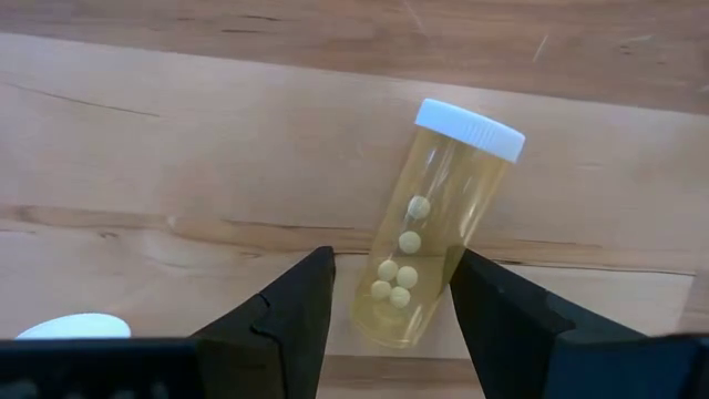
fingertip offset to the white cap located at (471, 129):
right 2 cm, up 4 cm, forward 0 cm
